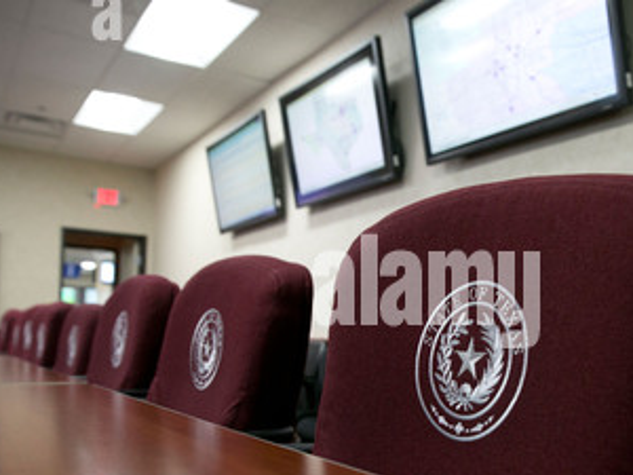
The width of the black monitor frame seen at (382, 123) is 0.84 m.
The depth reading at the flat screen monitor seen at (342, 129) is 3.98 m.
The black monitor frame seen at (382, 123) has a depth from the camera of 3.70 m.
